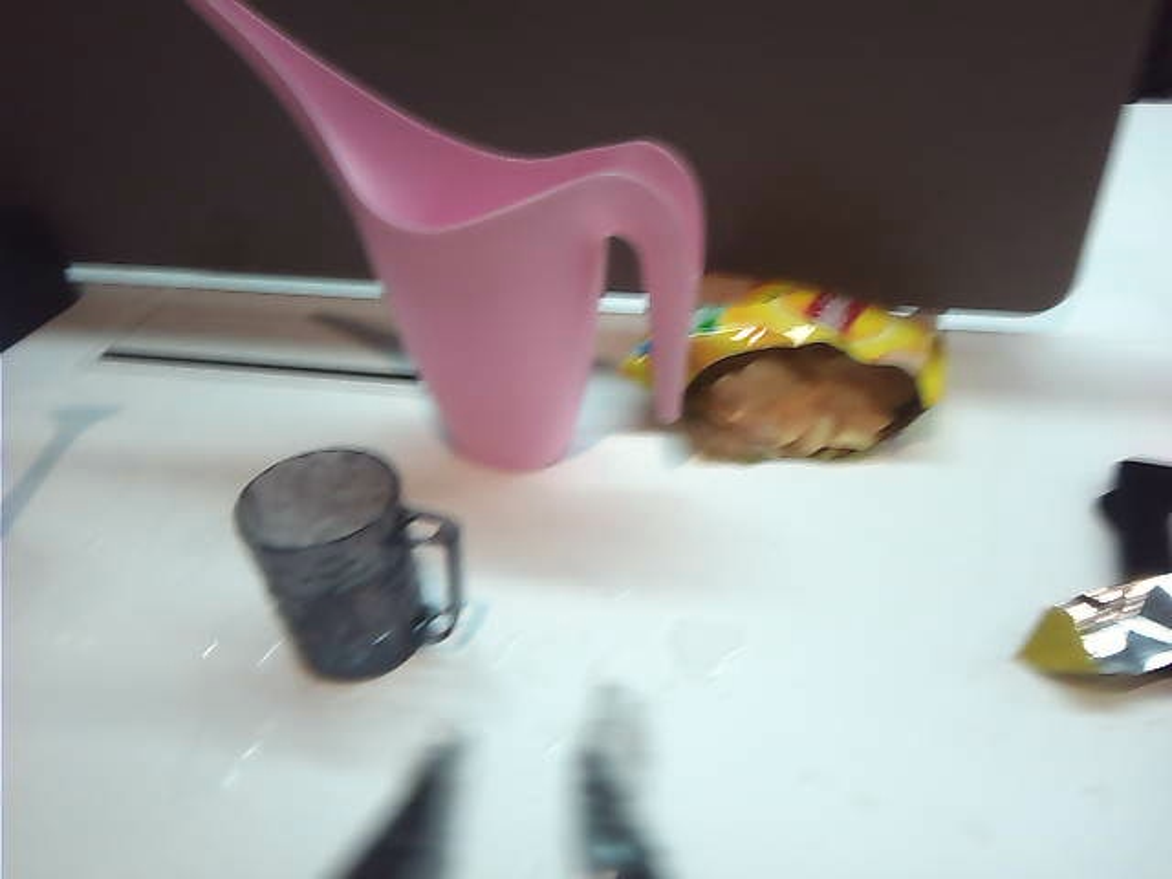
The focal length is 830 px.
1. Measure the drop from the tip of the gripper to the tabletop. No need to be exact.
261 millimetres
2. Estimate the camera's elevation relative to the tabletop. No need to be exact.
347 millimetres
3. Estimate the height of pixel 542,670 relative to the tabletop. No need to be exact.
0 millimetres
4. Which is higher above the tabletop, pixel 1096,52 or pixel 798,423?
Pixel 1096,52
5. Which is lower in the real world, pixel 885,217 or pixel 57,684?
Pixel 57,684
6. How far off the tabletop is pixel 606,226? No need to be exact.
177 millimetres
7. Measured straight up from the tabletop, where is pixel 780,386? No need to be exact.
31 millimetres
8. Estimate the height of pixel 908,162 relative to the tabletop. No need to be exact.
145 millimetres
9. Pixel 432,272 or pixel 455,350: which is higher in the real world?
Pixel 432,272
